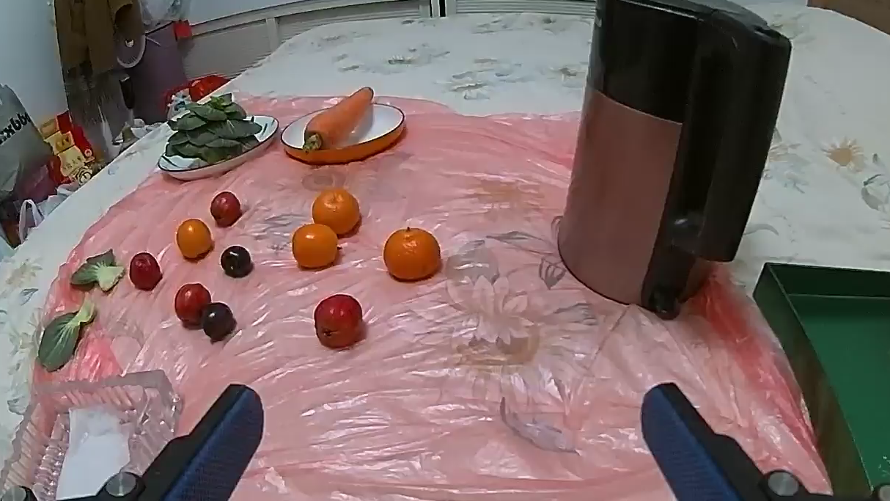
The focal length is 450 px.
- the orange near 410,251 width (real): 4 cm
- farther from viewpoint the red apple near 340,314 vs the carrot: The carrot
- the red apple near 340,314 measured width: 3 cm
